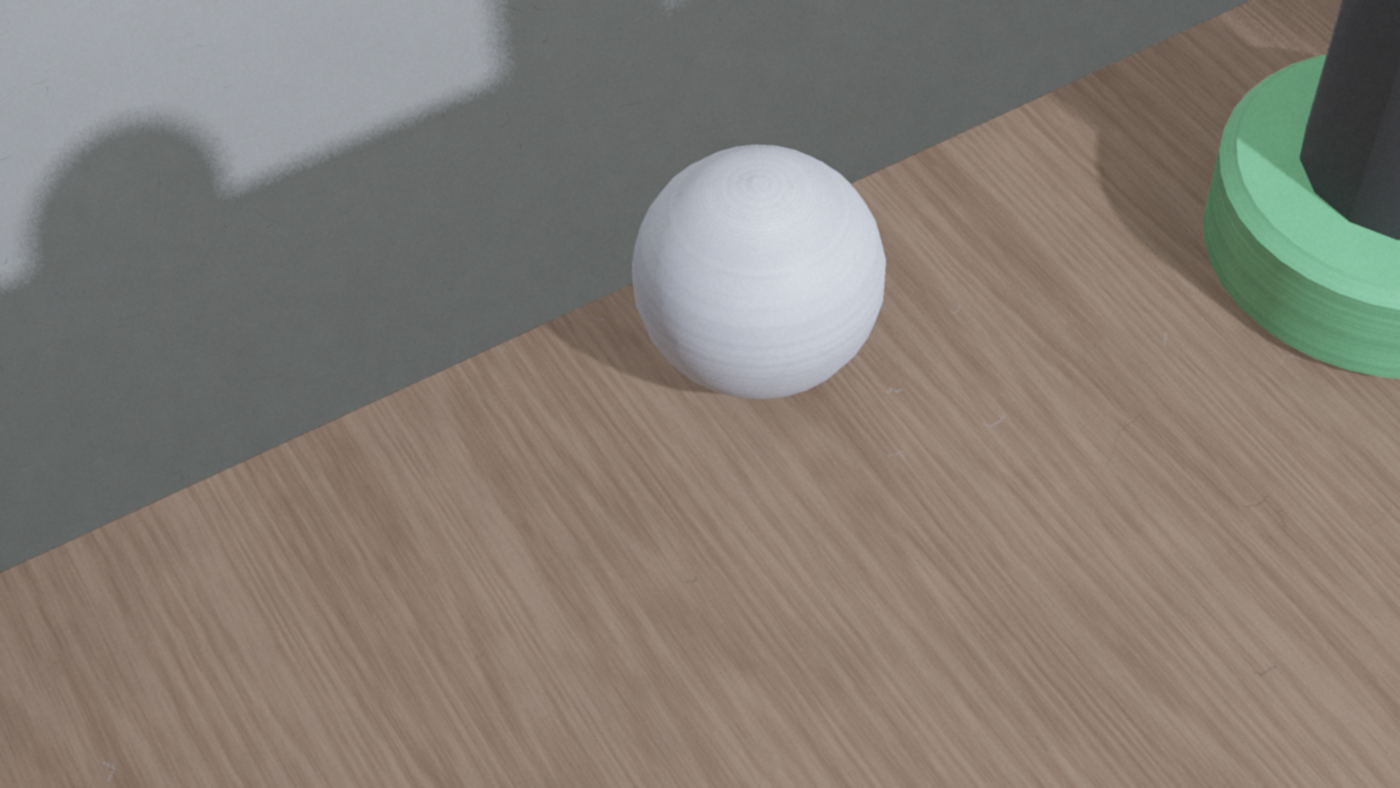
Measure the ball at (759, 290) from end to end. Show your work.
Physical size ≈ 6.5 cm
Endpoints: (759, 145), (759, 398)
Apparent size = 398 - 145 = 253 px
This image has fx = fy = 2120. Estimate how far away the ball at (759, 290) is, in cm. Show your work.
Distance = focal length · physical size / apparent size = 2120 · 6.5 / 253 = 54.5 cm
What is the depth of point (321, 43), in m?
0.930
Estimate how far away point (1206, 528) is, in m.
0.546
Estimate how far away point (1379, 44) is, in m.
0.524
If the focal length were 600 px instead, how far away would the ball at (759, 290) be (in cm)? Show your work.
Distance = focal length · physical size / apparent size = 600 · 6.5 / 253 = 15.4 cm
